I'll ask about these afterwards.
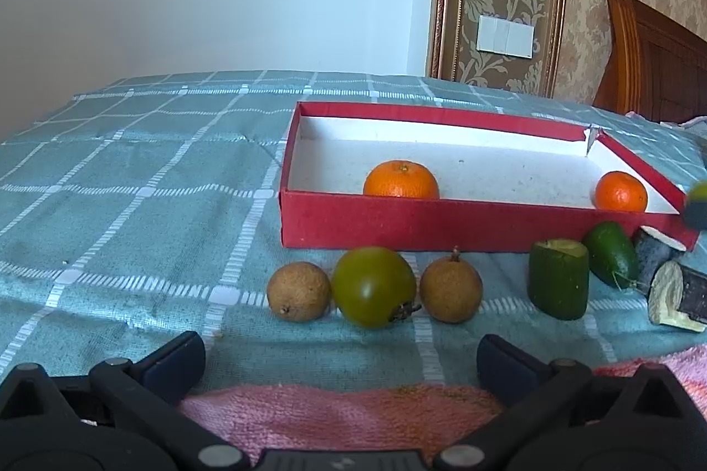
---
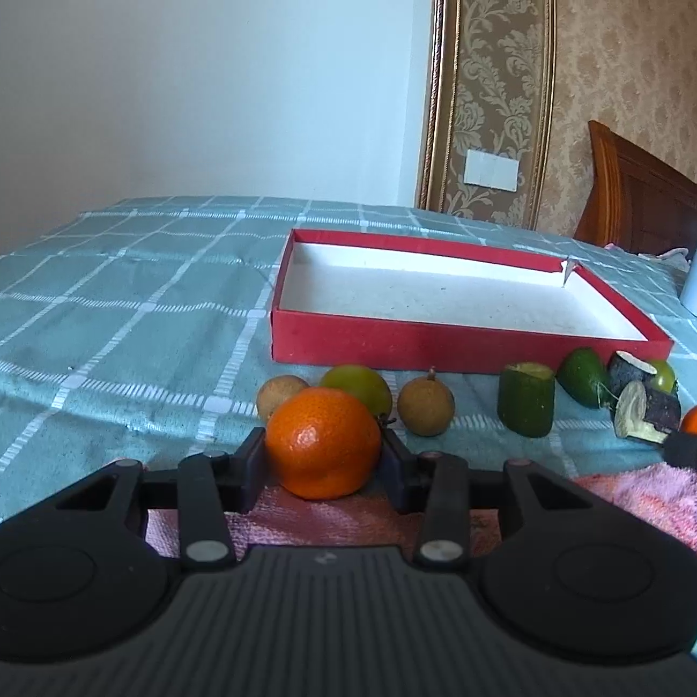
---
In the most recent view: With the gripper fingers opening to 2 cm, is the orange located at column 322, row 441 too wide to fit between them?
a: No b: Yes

b

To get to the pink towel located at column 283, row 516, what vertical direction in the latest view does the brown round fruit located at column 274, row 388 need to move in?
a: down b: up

a

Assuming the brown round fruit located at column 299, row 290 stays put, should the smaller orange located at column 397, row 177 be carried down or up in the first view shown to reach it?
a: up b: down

b

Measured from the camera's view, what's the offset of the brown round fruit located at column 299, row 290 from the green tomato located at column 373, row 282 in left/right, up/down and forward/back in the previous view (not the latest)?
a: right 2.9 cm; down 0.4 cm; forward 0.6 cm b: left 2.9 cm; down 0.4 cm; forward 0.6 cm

b

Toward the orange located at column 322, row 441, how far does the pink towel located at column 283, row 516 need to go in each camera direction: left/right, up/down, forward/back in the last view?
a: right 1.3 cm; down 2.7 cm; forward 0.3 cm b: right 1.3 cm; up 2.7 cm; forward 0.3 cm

b

